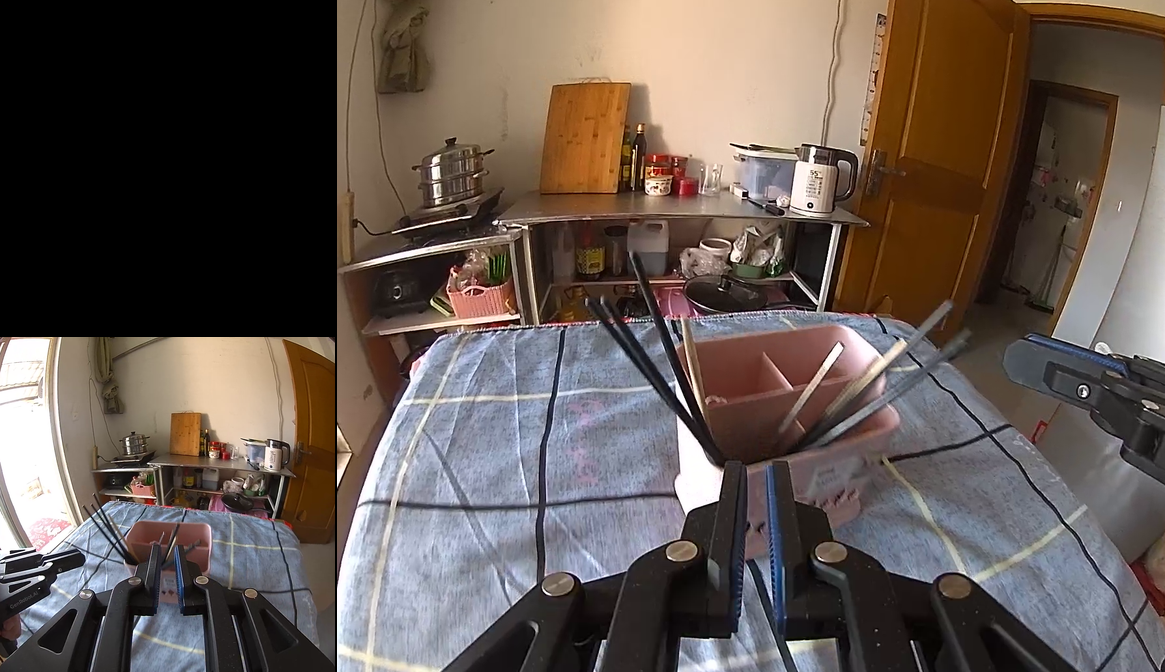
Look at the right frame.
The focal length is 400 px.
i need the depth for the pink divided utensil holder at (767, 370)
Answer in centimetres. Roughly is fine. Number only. 30
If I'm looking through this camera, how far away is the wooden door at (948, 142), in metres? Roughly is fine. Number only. 1.33
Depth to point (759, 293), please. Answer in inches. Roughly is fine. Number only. 56
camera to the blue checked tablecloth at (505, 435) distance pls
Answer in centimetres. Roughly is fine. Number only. 34
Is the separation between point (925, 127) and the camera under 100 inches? Yes
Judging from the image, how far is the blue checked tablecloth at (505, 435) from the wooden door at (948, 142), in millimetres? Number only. 1686
